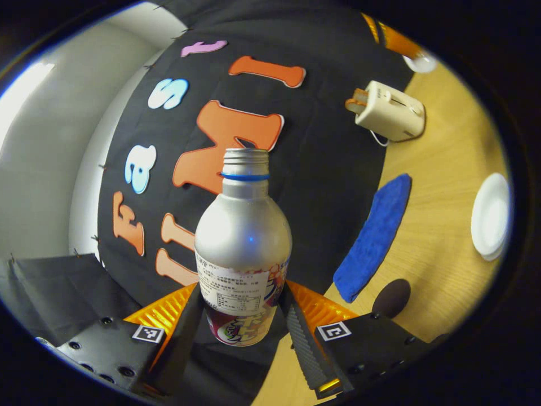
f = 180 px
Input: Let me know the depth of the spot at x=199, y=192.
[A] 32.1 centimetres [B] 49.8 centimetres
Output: [B] 49.8 centimetres
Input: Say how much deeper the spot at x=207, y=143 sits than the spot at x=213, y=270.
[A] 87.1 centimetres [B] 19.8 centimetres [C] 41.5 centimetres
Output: [C] 41.5 centimetres
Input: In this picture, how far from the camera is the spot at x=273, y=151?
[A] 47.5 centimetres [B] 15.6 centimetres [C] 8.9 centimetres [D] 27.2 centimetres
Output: [A] 47.5 centimetres
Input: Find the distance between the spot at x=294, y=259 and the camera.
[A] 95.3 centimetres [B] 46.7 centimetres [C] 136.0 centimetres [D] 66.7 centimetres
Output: [B] 46.7 centimetres
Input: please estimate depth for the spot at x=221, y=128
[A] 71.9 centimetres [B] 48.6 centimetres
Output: [B] 48.6 centimetres
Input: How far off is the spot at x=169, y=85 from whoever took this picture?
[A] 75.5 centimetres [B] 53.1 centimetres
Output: [B] 53.1 centimetres
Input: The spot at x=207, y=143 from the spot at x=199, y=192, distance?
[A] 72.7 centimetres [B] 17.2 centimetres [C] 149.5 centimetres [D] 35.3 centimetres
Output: [B] 17.2 centimetres
